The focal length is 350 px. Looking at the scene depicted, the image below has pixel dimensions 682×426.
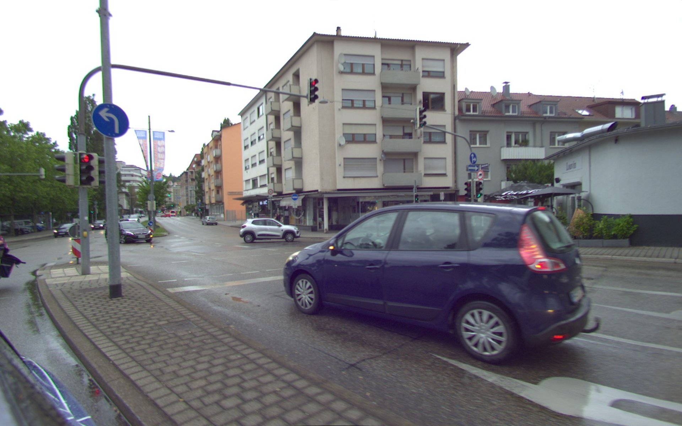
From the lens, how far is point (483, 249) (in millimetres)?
3616

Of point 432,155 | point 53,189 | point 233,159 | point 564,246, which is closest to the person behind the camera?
point 564,246

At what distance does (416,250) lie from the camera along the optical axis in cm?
409

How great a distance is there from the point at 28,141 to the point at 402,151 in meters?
48.3

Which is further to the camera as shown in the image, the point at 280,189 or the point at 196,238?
the point at 280,189

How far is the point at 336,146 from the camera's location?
3006 centimetres

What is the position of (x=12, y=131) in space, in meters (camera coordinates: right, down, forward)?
(-40.60, -9.77, 44.53)

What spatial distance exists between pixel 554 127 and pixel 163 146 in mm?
38849

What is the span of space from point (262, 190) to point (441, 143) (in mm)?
23677

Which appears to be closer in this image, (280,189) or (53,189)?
(280,189)

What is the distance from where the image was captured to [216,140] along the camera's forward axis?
2773 inches

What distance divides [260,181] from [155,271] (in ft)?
120

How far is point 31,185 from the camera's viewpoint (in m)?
41.1

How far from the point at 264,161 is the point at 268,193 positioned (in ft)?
14.3

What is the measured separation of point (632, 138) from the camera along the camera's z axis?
13238mm

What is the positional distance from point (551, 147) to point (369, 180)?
60.1ft

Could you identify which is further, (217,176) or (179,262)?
(217,176)

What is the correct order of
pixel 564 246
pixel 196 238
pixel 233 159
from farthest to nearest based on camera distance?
pixel 233 159, pixel 196 238, pixel 564 246

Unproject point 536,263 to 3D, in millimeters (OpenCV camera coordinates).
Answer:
(1847, 465, 3260)

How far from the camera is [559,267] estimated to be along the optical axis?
3.28 m

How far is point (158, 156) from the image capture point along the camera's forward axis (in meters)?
36.6

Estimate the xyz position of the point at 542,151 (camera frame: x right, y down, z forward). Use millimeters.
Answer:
(19204, -5408, 32847)

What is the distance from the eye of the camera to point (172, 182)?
139 feet
